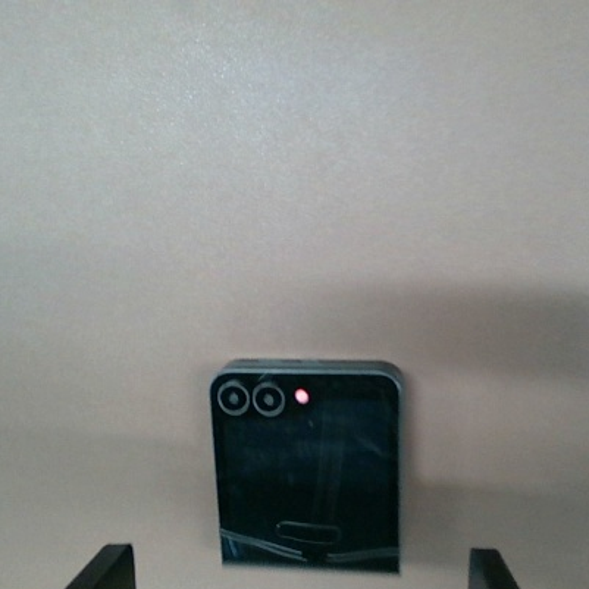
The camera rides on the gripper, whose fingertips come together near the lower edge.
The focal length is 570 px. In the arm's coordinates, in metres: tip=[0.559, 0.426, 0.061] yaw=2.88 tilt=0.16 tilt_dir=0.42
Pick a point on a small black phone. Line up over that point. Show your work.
Small black phone: pixel (306, 464)
Where the gripper would land: (331, 483)
Gap right in the picture: about -0.009 m
Gap up in the picture: about 0.007 m
Picture right, in the arm's axes = (cos(yaw), sin(yaw)) = (cos(2.88), sin(2.88)) = (-0.966, 0.259)
Picture up, in the arm's axes = (-sin(yaw), cos(yaw)) = (-0.259, -0.966)
Move = gap right * picture right + gap up * picture up = -0.009 * (-0.966, 0.259) + 0.007 * (-0.259, -0.966) = (0.007, -0.009) m
Target = tip + move = (0.559, 0.426) + (0.007, -0.009) = (0.566, 0.417) m
Distance to move = sqrt(0.007^2 + (-0.009)^2) = 0.011 m
Lined up before moving (within 0.02 m)? 0.011 < 0.02, so yes
